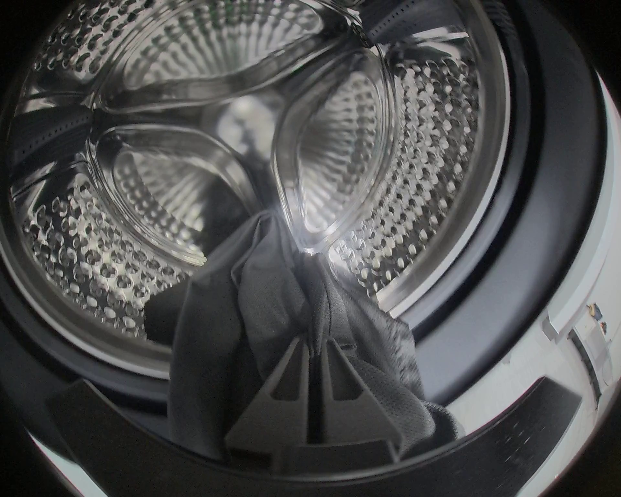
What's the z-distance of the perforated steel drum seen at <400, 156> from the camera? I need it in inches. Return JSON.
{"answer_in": 9.7}
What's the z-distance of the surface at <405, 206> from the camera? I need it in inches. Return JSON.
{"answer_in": 9.4}
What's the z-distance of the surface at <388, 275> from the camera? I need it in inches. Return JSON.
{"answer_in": 9.1}
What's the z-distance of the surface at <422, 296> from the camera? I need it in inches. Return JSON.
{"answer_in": 4.4}
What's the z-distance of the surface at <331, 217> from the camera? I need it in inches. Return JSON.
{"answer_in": 13.2}
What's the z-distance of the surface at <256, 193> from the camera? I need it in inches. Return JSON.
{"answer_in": 9.2}
